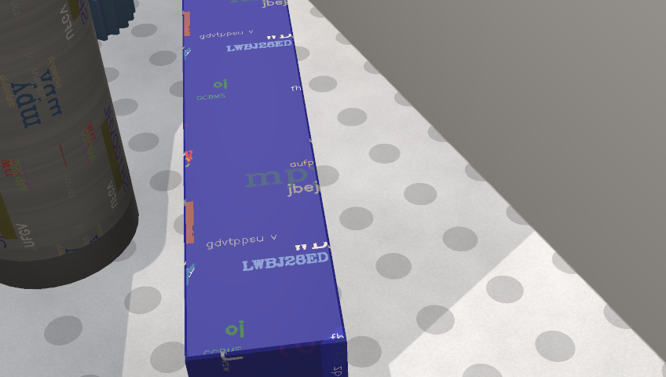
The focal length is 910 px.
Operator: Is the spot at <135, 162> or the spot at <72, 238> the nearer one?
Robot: the spot at <72, 238>
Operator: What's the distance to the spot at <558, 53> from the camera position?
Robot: 72.1 centimetres
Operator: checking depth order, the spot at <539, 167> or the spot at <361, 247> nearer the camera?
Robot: the spot at <361, 247>
